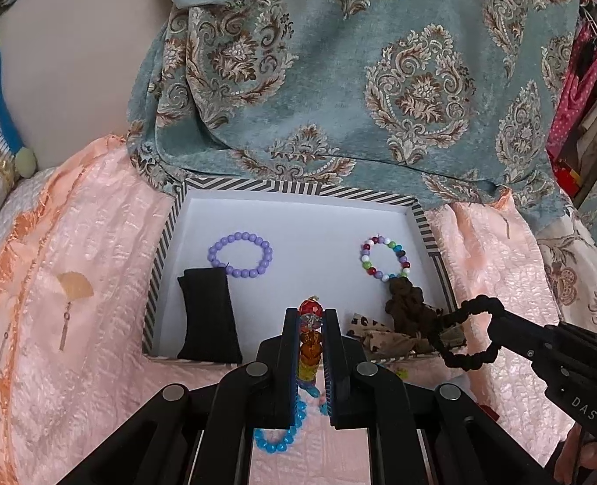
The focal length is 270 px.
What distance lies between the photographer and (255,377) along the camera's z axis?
74mm

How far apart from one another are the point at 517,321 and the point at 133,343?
1.086 ft

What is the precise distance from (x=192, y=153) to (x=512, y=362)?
1.882ft

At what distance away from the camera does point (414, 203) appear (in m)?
0.377

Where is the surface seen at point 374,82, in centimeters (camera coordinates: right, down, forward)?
(11.6, -25.2, 35.7)

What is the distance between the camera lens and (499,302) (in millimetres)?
150

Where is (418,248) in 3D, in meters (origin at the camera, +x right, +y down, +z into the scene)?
(0.169, 0.008, 0.355)

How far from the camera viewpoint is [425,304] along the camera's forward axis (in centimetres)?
30.1

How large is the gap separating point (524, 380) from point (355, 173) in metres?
0.418

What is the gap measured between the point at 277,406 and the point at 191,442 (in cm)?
2.8

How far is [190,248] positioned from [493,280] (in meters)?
0.449

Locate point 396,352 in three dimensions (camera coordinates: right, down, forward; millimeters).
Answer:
(96, 108, 238)

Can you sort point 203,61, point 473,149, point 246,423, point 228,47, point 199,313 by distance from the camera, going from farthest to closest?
point 473,149
point 228,47
point 203,61
point 199,313
point 246,423

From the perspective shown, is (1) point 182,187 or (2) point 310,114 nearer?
(1) point 182,187

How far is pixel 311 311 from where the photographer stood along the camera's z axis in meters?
0.117

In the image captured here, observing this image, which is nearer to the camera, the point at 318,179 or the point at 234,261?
the point at 234,261

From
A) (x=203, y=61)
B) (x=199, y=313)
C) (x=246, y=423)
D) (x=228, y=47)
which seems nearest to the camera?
(x=246, y=423)

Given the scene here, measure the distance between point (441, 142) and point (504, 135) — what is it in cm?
19.3

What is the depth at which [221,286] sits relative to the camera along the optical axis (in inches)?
10.35

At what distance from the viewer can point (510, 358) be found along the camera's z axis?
26.5 centimetres

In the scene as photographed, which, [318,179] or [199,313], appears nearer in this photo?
[199,313]

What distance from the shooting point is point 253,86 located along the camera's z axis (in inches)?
14.25

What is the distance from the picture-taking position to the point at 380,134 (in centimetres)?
39.9
